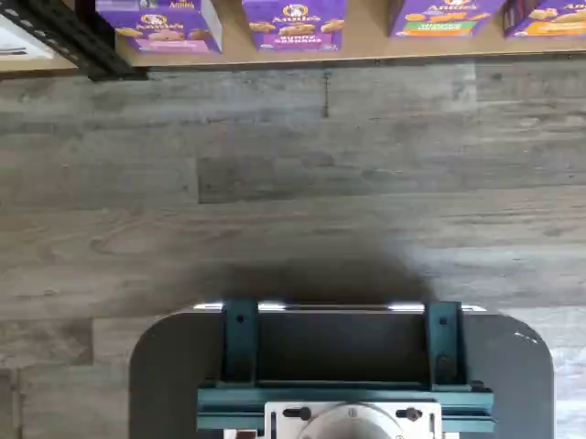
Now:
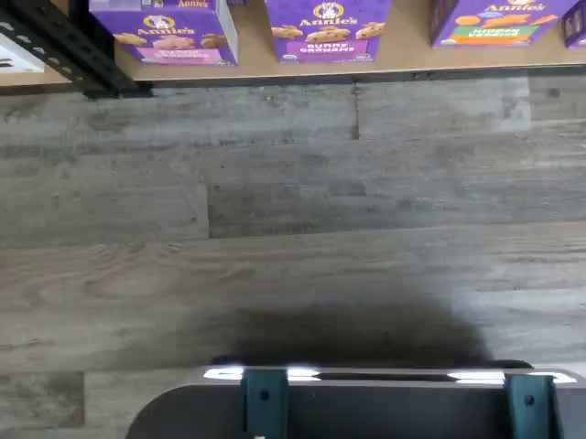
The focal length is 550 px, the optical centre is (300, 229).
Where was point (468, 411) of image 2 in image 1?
[397, 330]
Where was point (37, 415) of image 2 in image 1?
[52, 355]
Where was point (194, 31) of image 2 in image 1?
[183, 26]
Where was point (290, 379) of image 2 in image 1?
[261, 308]
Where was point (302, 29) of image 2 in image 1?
[275, 25]
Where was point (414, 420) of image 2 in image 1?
[356, 338]
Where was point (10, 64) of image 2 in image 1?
[25, 52]
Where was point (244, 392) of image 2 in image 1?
[224, 317]
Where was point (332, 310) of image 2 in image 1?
[305, 265]
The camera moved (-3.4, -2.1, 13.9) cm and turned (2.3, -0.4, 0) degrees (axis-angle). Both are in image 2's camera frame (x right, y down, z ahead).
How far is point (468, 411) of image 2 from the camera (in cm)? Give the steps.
Match in image 1: (397, 330)
Lens distortion: small
Corrected for the turn = (397, 330) rotated by (-2.3, 0.4, 0) degrees = (402, 353)
Parallax in x = 402 - 468 = -66 px
Pixels from centre = 402 - 300 = 102 px
Depth = (focal length * move right - pixels from centre * move ahead) / parallax = (550 * (-3.4) - 102 * 13.9) / (-66) = (-1870 - 1417.8) / (-66) = -3287.8 / (-66) = 49.8 cm
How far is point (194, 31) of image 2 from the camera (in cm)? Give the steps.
Match in image 1: (183, 26)
Lens distortion: small
Corrected for the turn = (183, 26) rotated by (-2.3, 0.4, 0) degrees = (189, 51)
Parallax in y = 51 - 31 = 20 px
Pixels from centre = 51 - 229 = -178 px
Depth = (focal length * move down - pixels from centre * move ahead) / parallax = (550 * (-2.1) - (-178) * 13.9) / 20 = (-1155 - (-2474.2)) / 20 = 1319.2 / 20 = 66.0 cm
